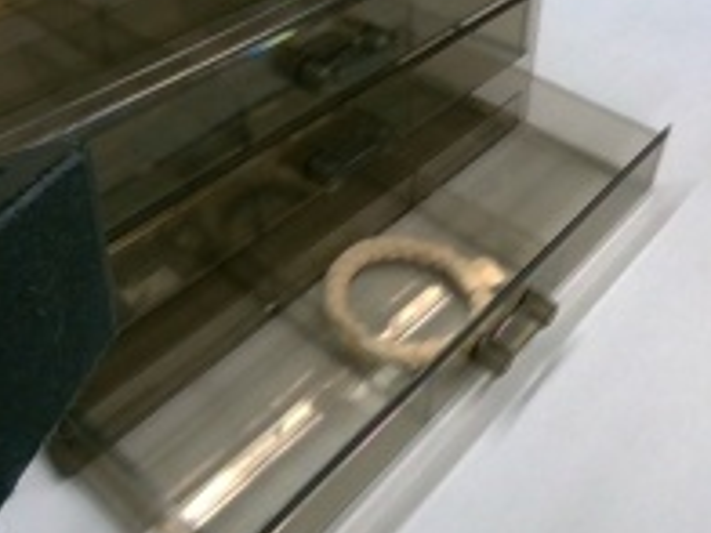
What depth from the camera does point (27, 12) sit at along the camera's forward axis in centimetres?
27.7

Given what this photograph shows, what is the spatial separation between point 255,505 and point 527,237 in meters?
0.137

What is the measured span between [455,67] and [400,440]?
0.452 ft

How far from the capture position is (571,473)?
22.9 centimetres

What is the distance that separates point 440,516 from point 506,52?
0.183 m

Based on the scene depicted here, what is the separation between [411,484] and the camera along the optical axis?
0.231m

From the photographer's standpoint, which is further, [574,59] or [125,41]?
[574,59]

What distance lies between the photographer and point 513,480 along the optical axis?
0.751 feet

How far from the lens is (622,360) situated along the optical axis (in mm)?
256

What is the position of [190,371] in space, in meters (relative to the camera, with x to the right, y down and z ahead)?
(-0.050, 0.032, 0.253)

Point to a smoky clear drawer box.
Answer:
[121, 41]

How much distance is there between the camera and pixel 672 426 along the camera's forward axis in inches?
9.35

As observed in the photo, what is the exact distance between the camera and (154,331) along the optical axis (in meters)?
0.233

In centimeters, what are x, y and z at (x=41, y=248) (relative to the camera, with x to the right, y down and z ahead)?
(-3.0, -0.2, 7.9)

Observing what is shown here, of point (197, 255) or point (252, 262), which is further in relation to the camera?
point (252, 262)

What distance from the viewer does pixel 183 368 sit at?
0.821 ft

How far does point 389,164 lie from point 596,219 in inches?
3.02

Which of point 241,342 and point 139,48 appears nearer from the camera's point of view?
point 139,48

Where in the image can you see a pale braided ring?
(404, 299)
